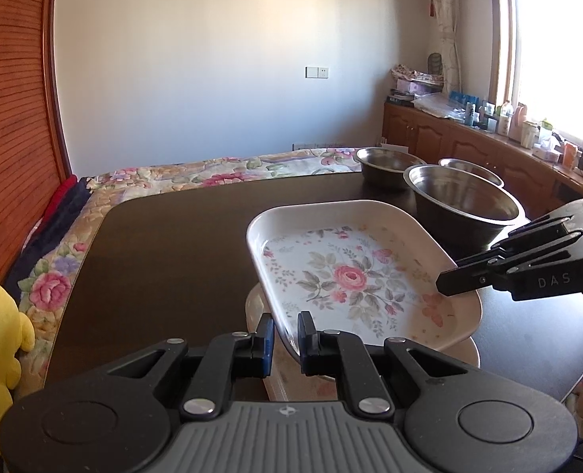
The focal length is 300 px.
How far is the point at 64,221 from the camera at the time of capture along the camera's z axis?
2.463 feet

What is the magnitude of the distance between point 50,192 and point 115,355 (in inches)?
39.64

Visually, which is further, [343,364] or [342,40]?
[342,40]

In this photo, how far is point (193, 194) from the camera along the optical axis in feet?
1.388

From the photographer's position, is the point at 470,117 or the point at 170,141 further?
the point at 170,141

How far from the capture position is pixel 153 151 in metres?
1.843

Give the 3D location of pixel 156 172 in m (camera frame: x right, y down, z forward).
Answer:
(-0.613, -0.298, 1.229)

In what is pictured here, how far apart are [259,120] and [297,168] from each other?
2.899 feet

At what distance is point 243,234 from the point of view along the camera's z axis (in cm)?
33.3

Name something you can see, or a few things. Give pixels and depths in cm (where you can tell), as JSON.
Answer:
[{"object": "pale plate", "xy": [256, 313]}, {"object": "floral tray", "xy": [360, 278], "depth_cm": 20.3}, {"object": "dark table", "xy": [167, 246], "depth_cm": 31.0}]

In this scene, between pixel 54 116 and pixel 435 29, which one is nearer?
pixel 54 116

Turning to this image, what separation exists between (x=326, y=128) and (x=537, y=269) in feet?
7.067

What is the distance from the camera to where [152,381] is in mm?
64

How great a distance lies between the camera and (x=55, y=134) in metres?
0.819

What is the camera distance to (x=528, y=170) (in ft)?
3.324

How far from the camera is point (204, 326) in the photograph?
0.219 metres

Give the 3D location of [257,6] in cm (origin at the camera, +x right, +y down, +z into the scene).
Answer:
(-22.0, -153.3, 150.9)

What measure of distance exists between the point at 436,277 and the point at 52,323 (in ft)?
2.230
